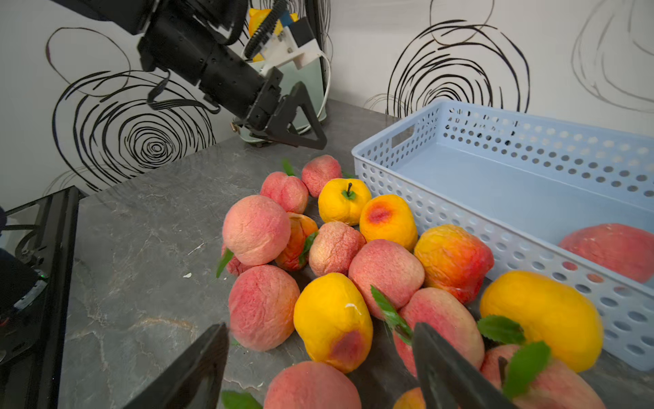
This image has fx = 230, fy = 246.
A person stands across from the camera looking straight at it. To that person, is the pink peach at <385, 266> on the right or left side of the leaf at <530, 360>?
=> right
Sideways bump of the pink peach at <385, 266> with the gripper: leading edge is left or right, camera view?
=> right
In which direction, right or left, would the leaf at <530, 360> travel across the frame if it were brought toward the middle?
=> left
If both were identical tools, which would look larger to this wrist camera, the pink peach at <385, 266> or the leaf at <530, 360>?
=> the leaf
